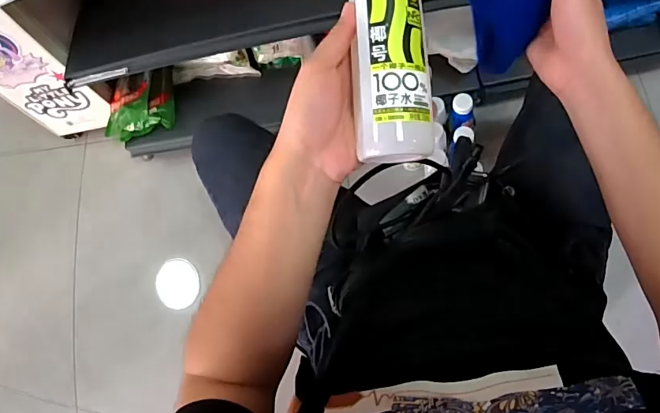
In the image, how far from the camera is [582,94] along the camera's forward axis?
1.053 feet

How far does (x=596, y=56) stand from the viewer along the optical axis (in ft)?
1.001

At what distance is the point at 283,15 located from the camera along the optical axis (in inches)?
39.11

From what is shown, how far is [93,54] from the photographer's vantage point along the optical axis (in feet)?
3.523

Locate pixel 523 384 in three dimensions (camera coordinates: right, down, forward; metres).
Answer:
(0.111, 0.111, 0.259)

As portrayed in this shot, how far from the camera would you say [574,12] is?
0.986 feet

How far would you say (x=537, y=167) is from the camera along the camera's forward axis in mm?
558

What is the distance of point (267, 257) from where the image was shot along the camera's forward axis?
36.5 centimetres

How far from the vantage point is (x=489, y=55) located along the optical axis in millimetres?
399

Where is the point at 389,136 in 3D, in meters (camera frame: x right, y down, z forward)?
(0.040, -0.047, 0.326)

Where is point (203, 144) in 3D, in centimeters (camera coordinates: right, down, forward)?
(-18.9, -8.8, 70.5)

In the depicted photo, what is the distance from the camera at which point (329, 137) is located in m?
0.341
